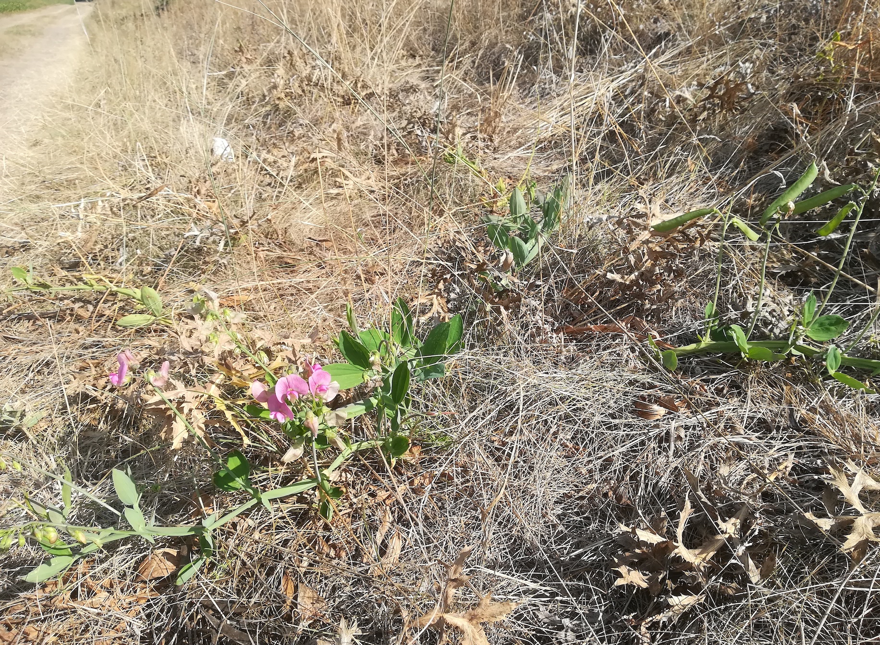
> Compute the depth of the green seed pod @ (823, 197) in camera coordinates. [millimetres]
Roughly 580 millimeters.
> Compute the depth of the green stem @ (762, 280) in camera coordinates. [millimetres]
Roughly 567 millimeters.
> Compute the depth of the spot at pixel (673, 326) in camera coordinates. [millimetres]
Roughly 661 millimeters.
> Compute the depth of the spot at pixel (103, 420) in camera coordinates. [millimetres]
Roughly 643 millimeters.
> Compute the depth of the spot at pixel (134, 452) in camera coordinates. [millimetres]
Roughly 622 millimeters.
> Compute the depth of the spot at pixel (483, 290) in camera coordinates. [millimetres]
Roughly 698 millimeters.
